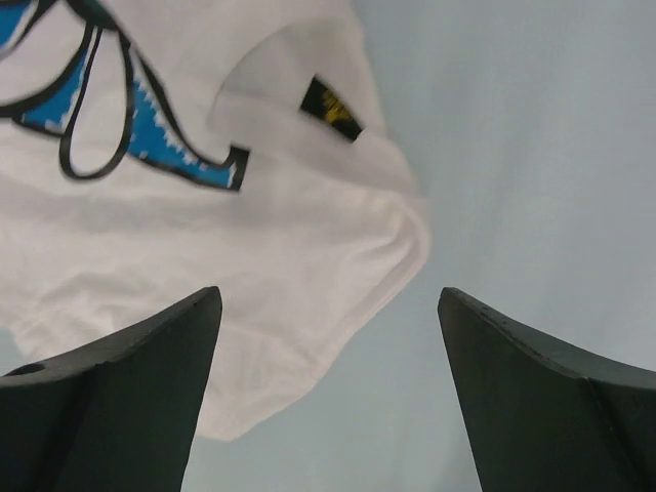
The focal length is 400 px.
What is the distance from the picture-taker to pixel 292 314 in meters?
0.286

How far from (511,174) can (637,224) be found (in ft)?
0.355

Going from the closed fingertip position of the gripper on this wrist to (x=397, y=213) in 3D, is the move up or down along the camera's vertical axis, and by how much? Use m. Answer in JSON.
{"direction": "up", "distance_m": 0.040}

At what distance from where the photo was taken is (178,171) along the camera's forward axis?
24.6 centimetres

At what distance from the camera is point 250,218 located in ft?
0.852

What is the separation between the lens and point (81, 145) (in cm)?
23.5

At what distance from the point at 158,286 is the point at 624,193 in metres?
0.329

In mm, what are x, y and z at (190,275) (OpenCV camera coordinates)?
(-96, 18, 270)

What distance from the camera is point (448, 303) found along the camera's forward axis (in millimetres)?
142

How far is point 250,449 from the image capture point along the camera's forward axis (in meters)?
0.329

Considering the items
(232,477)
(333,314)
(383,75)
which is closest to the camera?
(383,75)

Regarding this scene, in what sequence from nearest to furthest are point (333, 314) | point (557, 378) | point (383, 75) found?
point (557, 378) < point (383, 75) < point (333, 314)

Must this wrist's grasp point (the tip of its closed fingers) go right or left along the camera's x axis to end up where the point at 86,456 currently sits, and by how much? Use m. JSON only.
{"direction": "left", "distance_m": 0.043}

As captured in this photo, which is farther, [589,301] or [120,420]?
[589,301]

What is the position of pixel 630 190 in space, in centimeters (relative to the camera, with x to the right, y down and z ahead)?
(20.9, -4.1, 27.8)

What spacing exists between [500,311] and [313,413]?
0.549 feet

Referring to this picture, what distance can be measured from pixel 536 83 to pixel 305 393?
269 mm

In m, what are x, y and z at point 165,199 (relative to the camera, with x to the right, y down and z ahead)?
(-0.105, -0.031, 0.251)

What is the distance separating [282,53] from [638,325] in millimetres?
338

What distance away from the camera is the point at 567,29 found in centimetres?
23.7

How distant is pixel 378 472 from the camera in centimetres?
35.4

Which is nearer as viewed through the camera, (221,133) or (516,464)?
(516,464)

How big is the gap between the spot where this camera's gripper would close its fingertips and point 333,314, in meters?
0.143

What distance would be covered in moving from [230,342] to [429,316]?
14.8cm

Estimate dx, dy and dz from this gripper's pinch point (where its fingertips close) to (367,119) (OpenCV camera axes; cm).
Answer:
(2.2, -9.6, 9.5)

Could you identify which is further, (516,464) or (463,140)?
(463,140)

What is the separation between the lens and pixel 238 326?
286 mm
